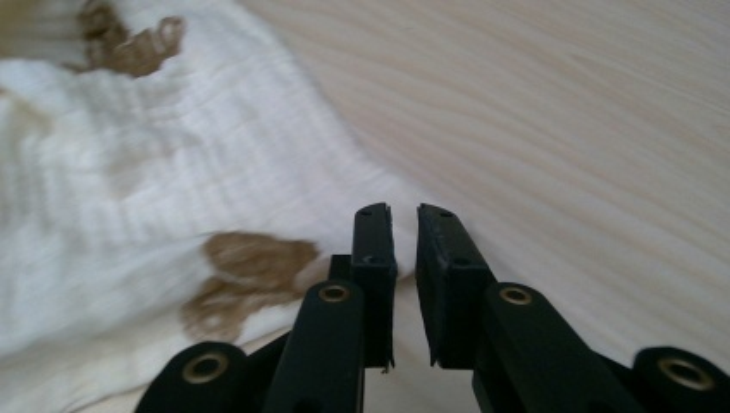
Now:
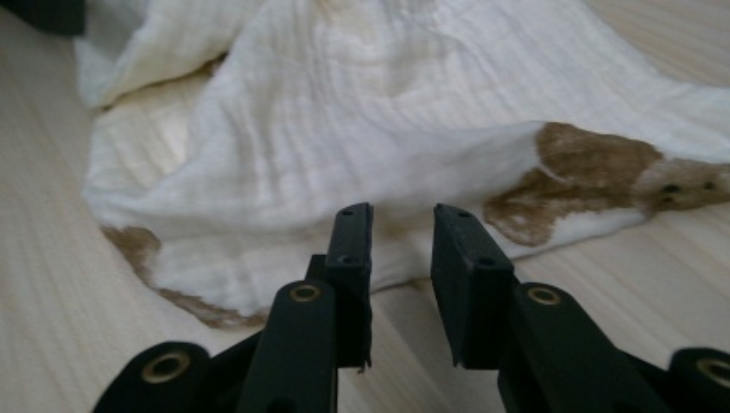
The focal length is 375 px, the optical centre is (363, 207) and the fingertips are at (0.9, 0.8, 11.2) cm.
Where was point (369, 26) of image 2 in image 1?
[80, 136]
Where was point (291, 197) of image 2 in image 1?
out of view
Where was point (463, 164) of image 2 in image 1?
[127, 287]
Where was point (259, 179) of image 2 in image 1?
out of view
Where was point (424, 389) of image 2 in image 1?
out of view
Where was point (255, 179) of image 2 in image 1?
out of view
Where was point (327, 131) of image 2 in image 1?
[10, 260]
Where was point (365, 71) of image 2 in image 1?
[84, 179]
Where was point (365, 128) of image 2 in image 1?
[51, 251]
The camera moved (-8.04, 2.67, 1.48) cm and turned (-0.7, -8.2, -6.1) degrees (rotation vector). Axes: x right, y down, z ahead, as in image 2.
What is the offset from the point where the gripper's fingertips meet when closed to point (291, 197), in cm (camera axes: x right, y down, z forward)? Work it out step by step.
Match in image 1: out of view, so can't triangulate
Depth ≈ 10.2 cm
Right of the camera = (x − centre x) × depth ÷ focal length = (291 − 363) × 10.2 ÷ 375 = -2.0 cm
Down from the camera = (y − centre y) × depth ÷ focal length = (197 − 207) × 10.2 ÷ 375 = -0.3 cm
Offset = (right, down, depth) − fingertips = (-2.0, -0.3, 10.2) − (0.9, 0.8, 11.2) = (-2.9, -1.1, -1.0) cm
Is that point where the fingertips would close? maybe
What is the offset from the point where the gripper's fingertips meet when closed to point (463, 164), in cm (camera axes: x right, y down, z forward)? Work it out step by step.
Match in image 1: (127, 287)
Lens distortion: small
Corrected for the turn = (127, 287) rotated by (0.7, 8.2, 6.1) degrees = (190, 256)
Disparity in x = 190 − 463 = -273 px
Pixels from centre = 190 − 363 = -173 px
Depth = (focal length × move right − pixels from centre × move ahead) ÷ disparity = (375 × (-8.04) − (-173) × 1.48) ÷ (-273) = (-3015 − (-256.04)) ÷ (-273) = -2758.96 ÷ (-273) = 10.1 cm
Right of the camera = (x − centre x) × depth ÷ focal length = (463 − 363) × 10.1 ÷ 375 = 2.7 cm
Down from the camera = (y − centre y) × depth ÷ focal length = (164 − 207) × 10.1 ÷ 375 = -1.2 cm
Offset = (right, down, depth) − fingertips = (2.7, -1.2, 10.1) − (0.9, 0.8, 11.2) = (1.8, -2.0, -1.1) cm
Is that point where the fingertips would close? no
